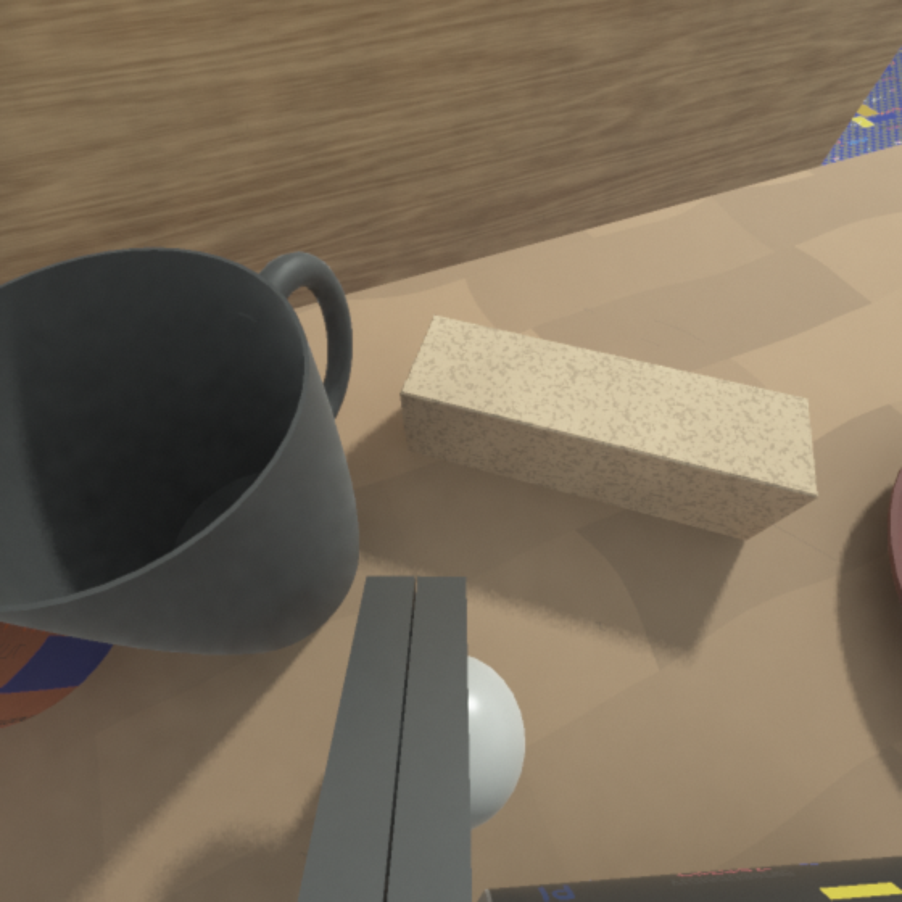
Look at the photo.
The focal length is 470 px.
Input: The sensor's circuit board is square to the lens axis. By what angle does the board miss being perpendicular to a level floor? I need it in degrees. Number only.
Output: 60
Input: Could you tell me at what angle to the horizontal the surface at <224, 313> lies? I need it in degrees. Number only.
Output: 89
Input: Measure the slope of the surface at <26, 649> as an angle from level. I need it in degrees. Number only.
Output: 84
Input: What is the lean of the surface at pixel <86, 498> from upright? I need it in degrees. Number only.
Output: 3
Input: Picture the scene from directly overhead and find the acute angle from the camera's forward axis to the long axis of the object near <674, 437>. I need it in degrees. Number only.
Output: 75
